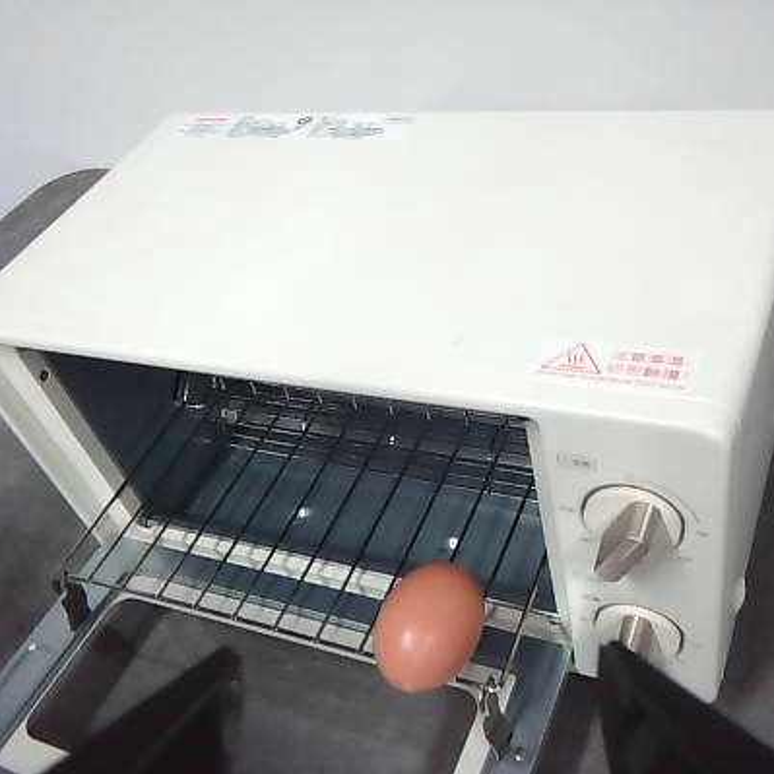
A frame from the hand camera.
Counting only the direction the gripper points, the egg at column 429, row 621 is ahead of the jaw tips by 22cm.
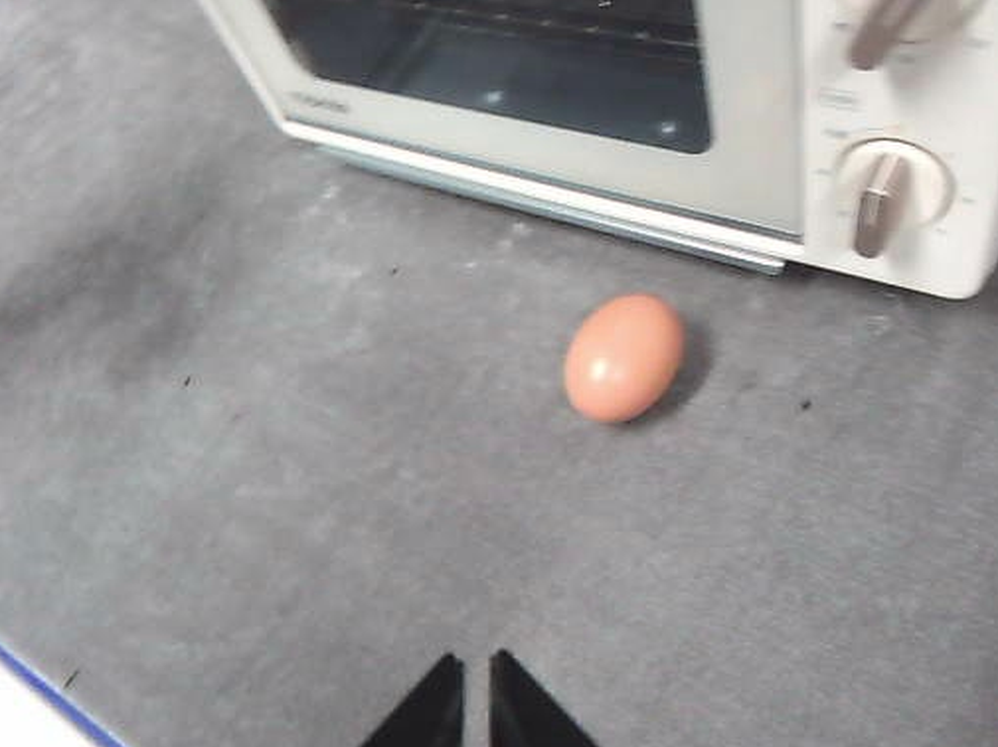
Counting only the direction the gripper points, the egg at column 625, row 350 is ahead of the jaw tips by 24cm.
